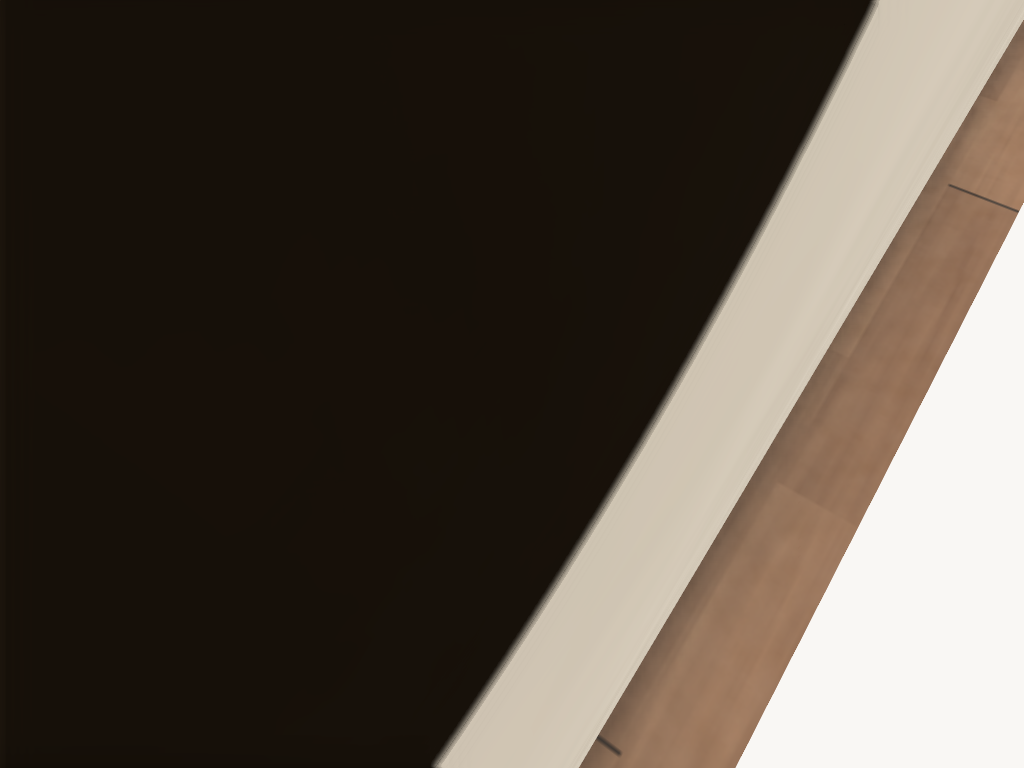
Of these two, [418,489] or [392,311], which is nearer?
[392,311]

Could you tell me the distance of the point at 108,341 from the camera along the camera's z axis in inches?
3.05

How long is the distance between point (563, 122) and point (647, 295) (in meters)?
0.130

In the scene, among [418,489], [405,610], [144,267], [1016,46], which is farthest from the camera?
[1016,46]

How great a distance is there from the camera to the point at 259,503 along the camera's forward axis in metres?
0.118

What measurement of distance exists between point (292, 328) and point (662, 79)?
0.380 ft

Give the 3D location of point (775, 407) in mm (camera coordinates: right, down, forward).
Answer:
(47, 4, 128)

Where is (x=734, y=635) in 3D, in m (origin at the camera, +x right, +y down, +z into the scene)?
(0.265, 0.300, 0.865)

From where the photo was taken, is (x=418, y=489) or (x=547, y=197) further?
(x=418, y=489)

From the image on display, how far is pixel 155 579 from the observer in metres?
0.105

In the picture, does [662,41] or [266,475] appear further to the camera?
[662,41]

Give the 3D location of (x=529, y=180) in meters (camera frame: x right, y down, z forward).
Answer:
(0.003, -0.039, 0.141)

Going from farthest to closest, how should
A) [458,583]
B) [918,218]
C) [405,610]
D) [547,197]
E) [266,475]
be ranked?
[918,218], [458,583], [405,610], [547,197], [266,475]

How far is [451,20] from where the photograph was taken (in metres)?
0.098

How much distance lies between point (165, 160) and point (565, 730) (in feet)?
0.221

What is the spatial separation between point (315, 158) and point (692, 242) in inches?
8.43

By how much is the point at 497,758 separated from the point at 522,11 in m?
0.109

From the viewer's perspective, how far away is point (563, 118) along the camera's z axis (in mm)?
140

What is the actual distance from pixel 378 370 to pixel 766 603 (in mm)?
865

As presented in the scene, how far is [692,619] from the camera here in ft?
2.879

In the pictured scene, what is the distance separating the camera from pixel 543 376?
20.8 centimetres

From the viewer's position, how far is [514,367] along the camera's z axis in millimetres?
185

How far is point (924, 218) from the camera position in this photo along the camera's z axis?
3.764 feet
